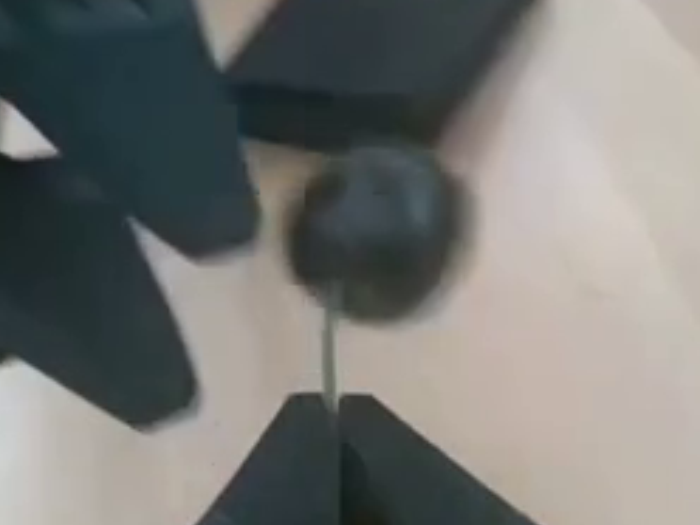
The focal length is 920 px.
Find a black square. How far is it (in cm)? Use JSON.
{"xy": [362, 60], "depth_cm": 37.2}
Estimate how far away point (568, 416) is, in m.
0.274
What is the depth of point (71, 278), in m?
0.140
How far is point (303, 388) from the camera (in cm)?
32.5
